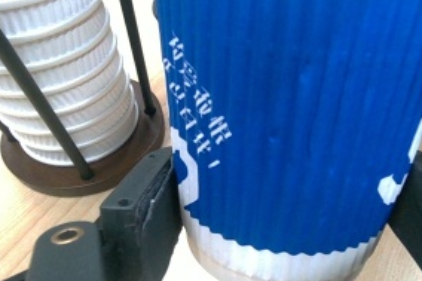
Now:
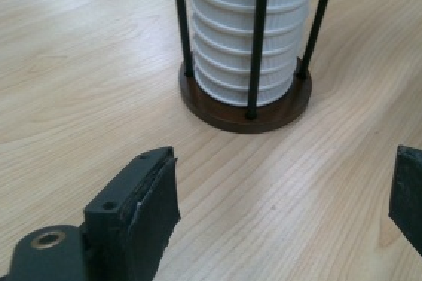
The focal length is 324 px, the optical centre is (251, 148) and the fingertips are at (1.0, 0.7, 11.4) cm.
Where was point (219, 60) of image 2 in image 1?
[33, 127]
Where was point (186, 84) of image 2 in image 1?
[14, 154]
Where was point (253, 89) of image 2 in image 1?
[76, 148]
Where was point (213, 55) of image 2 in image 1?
[25, 124]
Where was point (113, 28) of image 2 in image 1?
out of view
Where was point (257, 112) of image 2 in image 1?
[93, 169]
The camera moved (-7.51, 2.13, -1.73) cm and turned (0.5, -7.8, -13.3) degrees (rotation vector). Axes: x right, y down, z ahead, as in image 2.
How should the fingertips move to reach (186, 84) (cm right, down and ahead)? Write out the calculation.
Match in image 1: (14, 154)
Lens distortion: small
With the camera's turn undone = (14, 154) rotated by (-0.5, 7.8, 13.3) degrees = (80, 111)
Parallax in x = 80 − 186 = -106 px
Pixels from centre = 80 − 251 = -171 px
Depth = (focal length × move right − pixels from centre × move ahead) ÷ parallax = (324 × (-7.51) − (-171) × (-1.73)) ÷ (-106) = (-2433.24 − 295.83) ÷ (-106) = -2729.07 ÷ (-106) = 25.7 cm
Right of the camera = (x − centre x) × depth ÷ focal length = (186 − 251) × 25.7 ÷ 324 = -5.2 cm
Down from the camera = (y − centre y) × depth ÷ focal length = (84 − 148) × 25.7 ÷ 324 = -5.1 cm
Offset = (right, down, depth) − fingertips = (-5.2, -5.1, 25.7) − (1.0, 0.7, 11.4) = (-6.2, -5.8, 14.3) cm
Is that point where the fingertips would close? no
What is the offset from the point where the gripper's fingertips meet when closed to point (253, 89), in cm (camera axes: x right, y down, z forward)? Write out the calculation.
Match in image 1: (76, 148)
Lens distortion: small
With the camera's turn undone = (76, 148) rotated by (-0.5, 7.8, 13.3) degrees = (133, 118)
Parallax in x = 133 − 253 = -120 px
Pixels from centre = 133 − 251 = -118 px
Depth = (focal length × move right − pixels from centre × move ahead) ÷ parallax = (324 × (-7.51) − (-118) × (-1.73)) ÷ (-120) = (-2433.24 − 204.14) ÷ (-120) = -2637.38 ÷ (-120) = 22.0 cm
Right of the camera = (x − centre x) × depth ÷ focal length = (253 − 251) × 22.0 ÷ 324 = 0.1 cm
Down from the camera = (y − centre y) × depth ÷ focal length = (89 − 148) × 22.0 ÷ 324 = -4.0 cm
Offset = (right, down, depth) − fingertips = (0.1, -4.0, 22.0) − (1.0, 0.7, 11.4) = (-0.9, -4.7, 10.6) cm
Is that point where the fingertips would close? no
